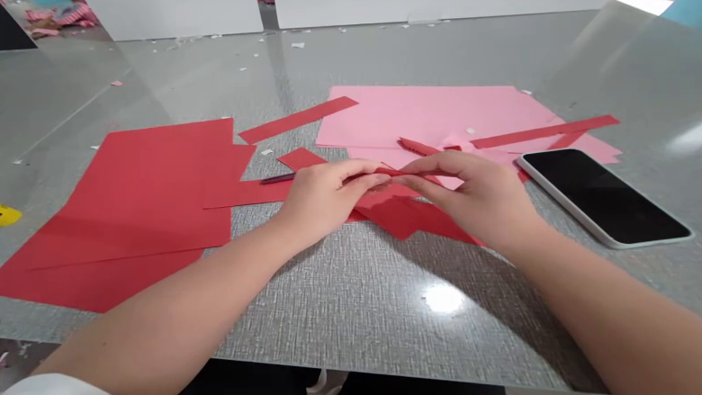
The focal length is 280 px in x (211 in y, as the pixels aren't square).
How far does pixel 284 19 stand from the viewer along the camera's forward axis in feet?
2.304

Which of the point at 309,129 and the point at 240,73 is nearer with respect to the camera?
the point at 309,129

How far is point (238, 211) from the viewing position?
304mm

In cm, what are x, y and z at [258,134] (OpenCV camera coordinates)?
(-14.3, -12.7, 40.6)

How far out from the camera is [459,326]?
24.7 centimetres

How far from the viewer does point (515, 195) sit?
215 mm

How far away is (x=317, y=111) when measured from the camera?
450 mm

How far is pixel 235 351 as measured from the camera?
215mm

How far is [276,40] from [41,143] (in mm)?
603

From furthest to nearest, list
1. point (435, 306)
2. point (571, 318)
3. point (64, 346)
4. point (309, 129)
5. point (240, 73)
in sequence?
point (240, 73), point (309, 129), point (435, 306), point (571, 318), point (64, 346)

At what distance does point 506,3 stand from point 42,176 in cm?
108.3

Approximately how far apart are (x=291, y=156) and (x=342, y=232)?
0.517 ft

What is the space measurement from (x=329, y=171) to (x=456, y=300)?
0.583 feet

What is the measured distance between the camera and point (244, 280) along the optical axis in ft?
0.652

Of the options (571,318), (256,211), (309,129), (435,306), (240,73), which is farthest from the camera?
(240,73)

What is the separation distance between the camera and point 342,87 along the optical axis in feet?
1.676

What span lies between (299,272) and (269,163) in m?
0.193

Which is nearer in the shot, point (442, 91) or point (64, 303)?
point (64, 303)

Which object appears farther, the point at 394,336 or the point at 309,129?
the point at 309,129

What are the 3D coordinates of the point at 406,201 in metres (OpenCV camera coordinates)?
(0.057, 0.004, 0.325)

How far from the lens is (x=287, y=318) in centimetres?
23.7

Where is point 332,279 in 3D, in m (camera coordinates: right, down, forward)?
(-0.019, 0.098, 0.262)

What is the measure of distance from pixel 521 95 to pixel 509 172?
0.371 m
